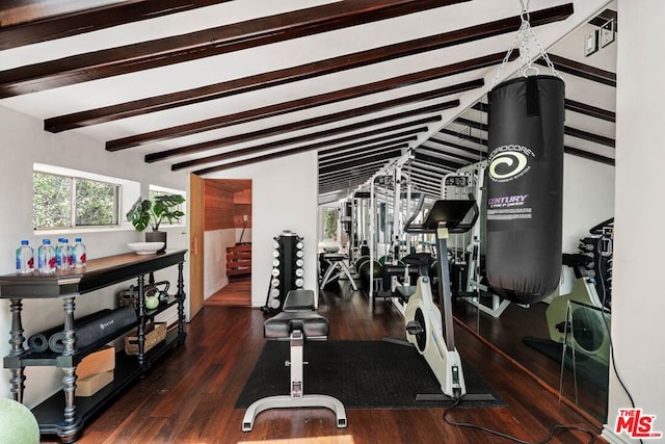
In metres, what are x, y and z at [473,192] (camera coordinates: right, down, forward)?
(1.73, -0.36, 4.46)

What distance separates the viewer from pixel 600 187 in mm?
2428

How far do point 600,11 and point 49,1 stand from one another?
121 inches

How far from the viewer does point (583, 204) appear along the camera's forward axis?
2482mm

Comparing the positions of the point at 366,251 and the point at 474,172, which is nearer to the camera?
the point at 474,172

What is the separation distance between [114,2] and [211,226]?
5.39 m

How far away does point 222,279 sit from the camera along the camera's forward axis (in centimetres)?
717

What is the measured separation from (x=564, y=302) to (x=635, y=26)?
1880mm

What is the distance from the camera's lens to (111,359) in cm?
286

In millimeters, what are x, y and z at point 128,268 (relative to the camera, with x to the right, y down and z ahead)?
(-1555, 356, 2758)

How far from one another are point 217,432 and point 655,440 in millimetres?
2418

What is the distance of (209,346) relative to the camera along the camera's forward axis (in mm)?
3830

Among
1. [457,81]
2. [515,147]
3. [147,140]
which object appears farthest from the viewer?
[457,81]

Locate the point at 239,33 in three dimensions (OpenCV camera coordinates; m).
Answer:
(-0.49, -0.99, 1.91)

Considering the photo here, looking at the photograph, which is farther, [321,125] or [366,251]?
[366,251]

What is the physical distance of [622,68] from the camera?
2.09 m

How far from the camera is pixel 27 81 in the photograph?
72.3 inches

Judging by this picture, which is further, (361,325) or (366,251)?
(366,251)

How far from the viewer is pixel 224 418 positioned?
2.44 metres

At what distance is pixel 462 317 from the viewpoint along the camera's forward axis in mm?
4715

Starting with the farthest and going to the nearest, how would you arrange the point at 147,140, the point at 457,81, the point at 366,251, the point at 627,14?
1. the point at 366,251
2. the point at 457,81
3. the point at 147,140
4. the point at 627,14

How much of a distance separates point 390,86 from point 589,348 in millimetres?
2618

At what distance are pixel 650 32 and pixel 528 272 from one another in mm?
1444
